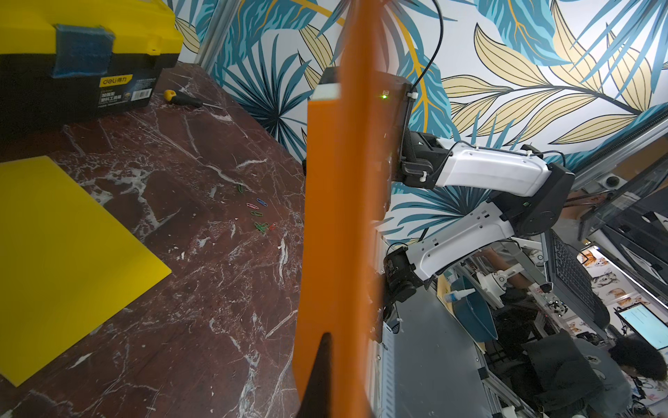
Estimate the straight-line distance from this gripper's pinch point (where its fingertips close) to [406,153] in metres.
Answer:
0.290

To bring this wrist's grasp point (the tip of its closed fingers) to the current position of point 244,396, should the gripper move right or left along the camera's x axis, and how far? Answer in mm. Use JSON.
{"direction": "left", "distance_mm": 113}

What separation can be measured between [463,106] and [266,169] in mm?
567

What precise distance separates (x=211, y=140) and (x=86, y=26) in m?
0.284

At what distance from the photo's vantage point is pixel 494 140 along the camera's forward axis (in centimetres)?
66.9

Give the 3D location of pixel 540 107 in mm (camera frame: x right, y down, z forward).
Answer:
(546, -247, 616)

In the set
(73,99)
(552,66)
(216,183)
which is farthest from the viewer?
(552,66)

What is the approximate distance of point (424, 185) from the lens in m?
0.348

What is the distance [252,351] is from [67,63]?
15.74 inches

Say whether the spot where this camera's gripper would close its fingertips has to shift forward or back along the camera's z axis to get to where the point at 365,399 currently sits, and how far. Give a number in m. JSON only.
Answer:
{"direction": "back", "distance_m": 0.031}

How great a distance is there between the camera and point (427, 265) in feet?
1.598

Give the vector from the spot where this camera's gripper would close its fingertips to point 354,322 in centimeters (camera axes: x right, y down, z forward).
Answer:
(0.7, -1.4, -1.5)

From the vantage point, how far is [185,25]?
2.038 ft

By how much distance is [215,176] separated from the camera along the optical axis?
488mm

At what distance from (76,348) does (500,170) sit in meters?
0.559

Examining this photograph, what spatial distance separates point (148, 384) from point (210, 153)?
1.320 ft

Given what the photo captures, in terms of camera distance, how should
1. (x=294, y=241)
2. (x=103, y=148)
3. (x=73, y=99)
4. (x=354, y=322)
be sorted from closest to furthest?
(x=354, y=322)
(x=73, y=99)
(x=103, y=148)
(x=294, y=241)

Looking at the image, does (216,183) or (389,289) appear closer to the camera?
(216,183)

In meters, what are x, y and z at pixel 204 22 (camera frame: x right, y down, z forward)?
(-0.368, -0.495, 0.665)

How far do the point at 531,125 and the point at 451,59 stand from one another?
0.911 feet

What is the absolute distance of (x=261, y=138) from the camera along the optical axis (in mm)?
706

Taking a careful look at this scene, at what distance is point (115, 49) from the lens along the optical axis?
310mm

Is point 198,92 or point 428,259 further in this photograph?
point 198,92

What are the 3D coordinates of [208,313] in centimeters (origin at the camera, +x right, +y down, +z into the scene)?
(-17.4, 13.8, 32.5)

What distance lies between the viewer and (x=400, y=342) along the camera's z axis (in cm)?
56.6

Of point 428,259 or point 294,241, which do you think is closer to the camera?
point 428,259

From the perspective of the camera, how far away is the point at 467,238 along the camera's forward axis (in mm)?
452
